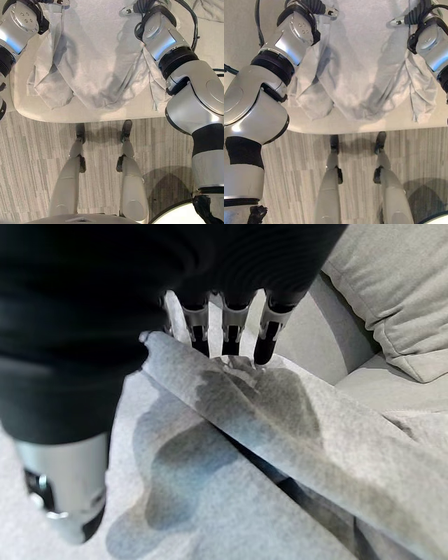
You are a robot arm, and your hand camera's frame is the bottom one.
If I'm looking through this camera, how far away is point (340,487)?
around 4.0 inches

Is the distance from the camera to point (290,470) greater than the distance to point (175,414)? (Y/N)
N

From the camera's point of view, is point (254,424) more than 9.7 inches away? (Y/N)
N

distance from point (272,529) to point (400,455)?
around 3.0 inches

